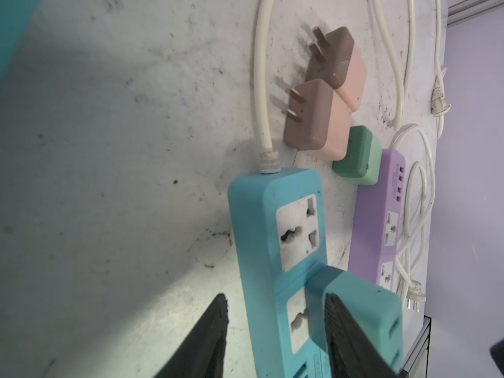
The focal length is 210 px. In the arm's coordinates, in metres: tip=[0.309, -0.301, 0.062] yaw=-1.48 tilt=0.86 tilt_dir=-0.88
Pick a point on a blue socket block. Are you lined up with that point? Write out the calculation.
Blue socket block: at (275, 276)
Going straight down, the gripper lands at: (226, 277)
Offset right in the image ≈ 0.010 m
Offset up in the image ≈ 0.007 m
Image right, in the arm's axes = (cos(yaw), sin(yaw)) = (cos(-1.48), sin(-1.48)) = (0.091, -0.996)
Image up, in the arm's axes = (-sin(yaw), cos(yaw)) = (0.996, 0.091)
Move = offset right × image right + offset up × image up = 0.010 × (0.091, -0.996) + 0.007 × (0.996, 0.091) = (0.008, -0.009) m
Target = tip + move = (0.309, -0.301) + (0.008, -0.009) = (0.317, -0.310) m
Length of the move = √(0.008² + (-0.009)²) = 0.012 m
Lined up (within 0.02 m)? 0.012 < 0.02, so yes
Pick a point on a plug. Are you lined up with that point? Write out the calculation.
Plug: at (336, 66)
Going straight down, the gripper lands at: (226, 277)
Offset right in the image ≈ 0.068 m
Offset up in the image ≈ 0.127 m
Image right, in the arm's axes = (cos(yaw), sin(yaw)) = (cos(-1.48), sin(-1.48)) = (0.091, -0.996)
Image up, in the arm's axes = (-sin(yaw), cos(yaw)) = (0.996, 0.091)
Move = offset right × image right + offset up × image up = 0.068 × (0.091, -0.996) + 0.127 × (0.996, 0.091) = (0.133, -0.056) m
Target = tip + move = (0.309, -0.301) + (0.133, -0.056) = (0.442, -0.357) m
Length of the move = √(0.133² + (-0.056)²) = 0.144 m
Lined up (within 0.02 m)? 0.144 ≥ 0.02, so no
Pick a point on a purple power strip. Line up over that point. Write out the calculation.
Purple power strip: at (378, 215)
Going straight down, the gripper lands at: (226, 277)
Offset right in the image ≈ 0.154 m
Offset up in the image ≈ 0.020 m
Image right, in the arm's axes = (cos(yaw), sin(yaw)) = (cos(-1.48), sin(-1.48)) = (0.091, -0.996)
Image up, in the arm's axes = (-sin(yaw), cos(yaw)) = (0.996, 0.091)
Move = offset right × image right + offset up × image up = 0.154 × (0.091, -0.996) + 0.020 × (0.996, 0.091) = (0.034, -0.152) m
Target = tip + move = (0.309, -0.301) + (0.034, -0.152) = (0.343, -0.453) m
Length of the move = √(0.034² + (-0.152)²) = 0.156 m
Lined up already (within 0.02 m)? 0.156 ≥ 0.02, so no
